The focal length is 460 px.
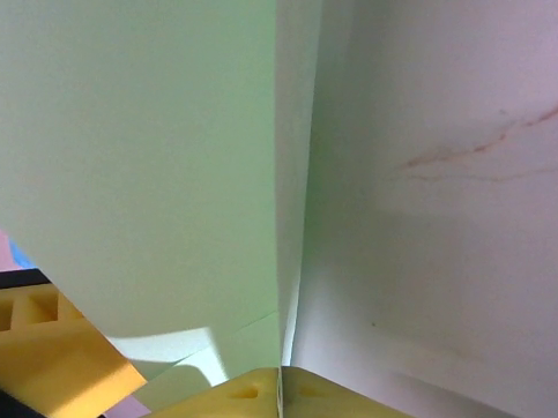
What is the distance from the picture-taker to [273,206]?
0.092 meters

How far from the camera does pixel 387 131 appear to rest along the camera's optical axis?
0.077 metres

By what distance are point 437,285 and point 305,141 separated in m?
0.036

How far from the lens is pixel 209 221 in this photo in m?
0.092

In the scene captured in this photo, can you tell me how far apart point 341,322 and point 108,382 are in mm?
76

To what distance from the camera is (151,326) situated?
0.109 metres

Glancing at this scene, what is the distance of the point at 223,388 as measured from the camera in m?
0.079

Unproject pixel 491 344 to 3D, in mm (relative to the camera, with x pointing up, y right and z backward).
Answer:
(-23, 36, -76)

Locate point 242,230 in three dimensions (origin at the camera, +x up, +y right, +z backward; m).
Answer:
(-0.004, -0.008, -0.094)

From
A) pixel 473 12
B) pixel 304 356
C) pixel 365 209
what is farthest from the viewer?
pixel 304 356

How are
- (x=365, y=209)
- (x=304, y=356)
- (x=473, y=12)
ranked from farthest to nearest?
(x=304, y=356) → (x=365, y=209) → (x=473, y=12)

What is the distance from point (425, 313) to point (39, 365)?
10.0 cm

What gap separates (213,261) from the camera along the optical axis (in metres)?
0.097

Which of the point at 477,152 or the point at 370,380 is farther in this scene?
the point at 370,380

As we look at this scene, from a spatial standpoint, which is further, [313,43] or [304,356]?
[304,356]

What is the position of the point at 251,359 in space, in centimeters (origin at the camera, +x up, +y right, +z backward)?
(-3.9, -0.7, -11.6)

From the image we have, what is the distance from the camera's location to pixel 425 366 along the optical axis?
0.291 ft

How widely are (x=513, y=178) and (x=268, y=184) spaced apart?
0.141 ft

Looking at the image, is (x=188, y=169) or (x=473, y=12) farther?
(x=188, y=169)

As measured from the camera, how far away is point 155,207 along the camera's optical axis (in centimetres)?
9.0

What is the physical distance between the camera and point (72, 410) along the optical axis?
136 millimetres

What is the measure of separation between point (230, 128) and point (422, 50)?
35mm

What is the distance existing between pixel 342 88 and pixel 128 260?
56mm
